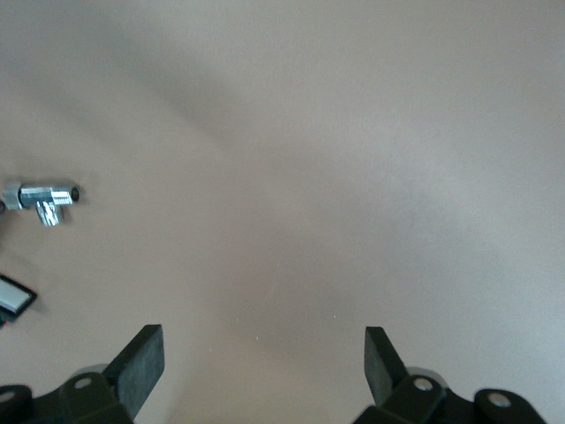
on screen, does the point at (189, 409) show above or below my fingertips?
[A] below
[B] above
[A]
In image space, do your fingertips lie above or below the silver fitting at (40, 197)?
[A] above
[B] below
[B]
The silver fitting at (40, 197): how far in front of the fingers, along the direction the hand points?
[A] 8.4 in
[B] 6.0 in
[B]
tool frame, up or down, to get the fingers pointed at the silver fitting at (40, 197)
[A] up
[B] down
[A]
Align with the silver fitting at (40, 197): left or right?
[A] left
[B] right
[A]
